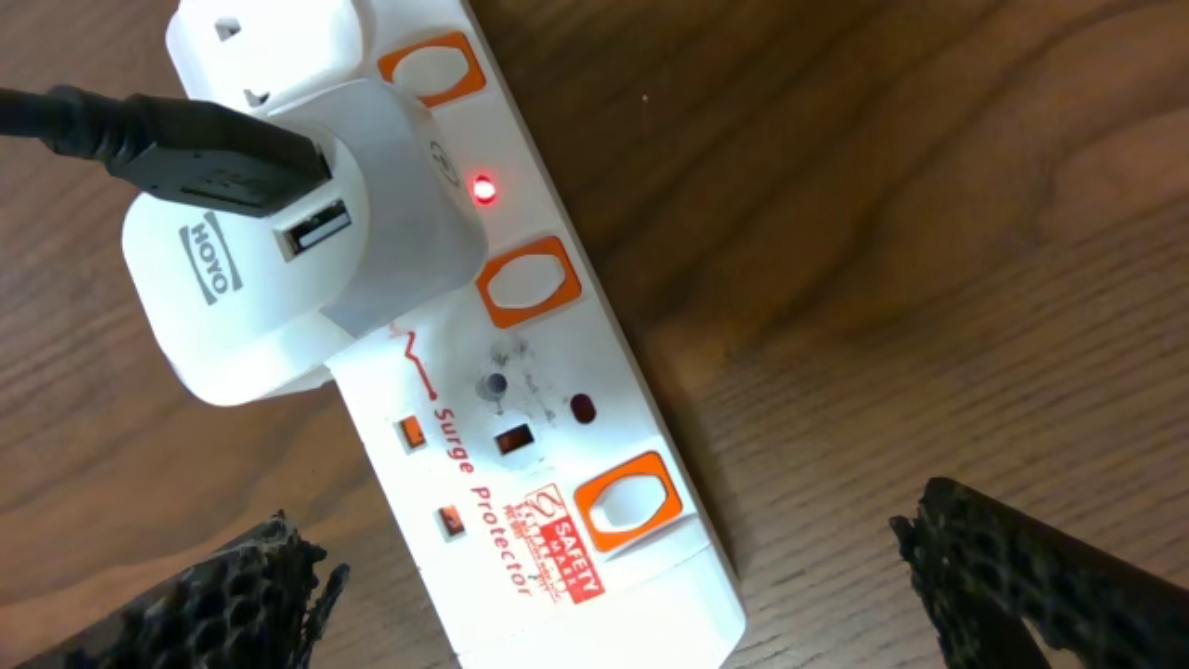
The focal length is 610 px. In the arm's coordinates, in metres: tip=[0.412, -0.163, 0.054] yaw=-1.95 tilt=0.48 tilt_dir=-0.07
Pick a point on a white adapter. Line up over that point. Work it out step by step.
White adapter: pixel (281, 244)
Where the gripper would land: (616, 496)
Gap right in the image ≈ -0.055 m
Gap up in the image ≈ 0.050 m
Image right, in the arm's axes = (cos(yaw), sin(yaw)) = (cos(-1.95), sin(-1.95)) = (-0.370, -0.929)
Image up, in the arm's axes = (-sin(yaw), cos(yaw)) = (0.929, -0.370)
Move = gap right × image right + gap up × image up = -0.055 × (-0.370, -0.929) + 0.050 × (0.929, -0.370) = (0.067, 0.033) m
New position = tip + move = (0.412, -0.163) + (0.067, 0.033) = (0.479, -0.130) m
Length of the move = √(0.067² + 0.033²) = 0.075 m
Lined up before moving (within 0.02 m)? 0.075 ≥ 0.02, so no
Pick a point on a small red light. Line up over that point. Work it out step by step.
Small red light: pixel (485, 186)
Where the gripper would land: (616, 496)
Gap right in the image ≈ -0.031 m
Gap up in the image ≈ 0.069 m
Image right, in the arm's axes = (cos(yaw), sin(yaw)) = (cos(-1.95), sin(-1.95)) = (-0.370, -0.929)
Image up, in the arm's axes = (-sin(yaw), cos(yaw)) = (0.929, -0.370)
Move = gap right × image right + gap up × image up = -0.031 × (-0.370, -0.929) + 0.069 × (0.929, -0.370) = (0.076, 0.003) m
New position = tip + move = (0.412, -0.163) + (0.076, 0.003) = (0.488, -0.160) m
Length of the move = √(0.076² + 0.003²) = 0.076 m
Lined up before moving (within 0.02 m)? 0.076 ≥ 0.02, so no
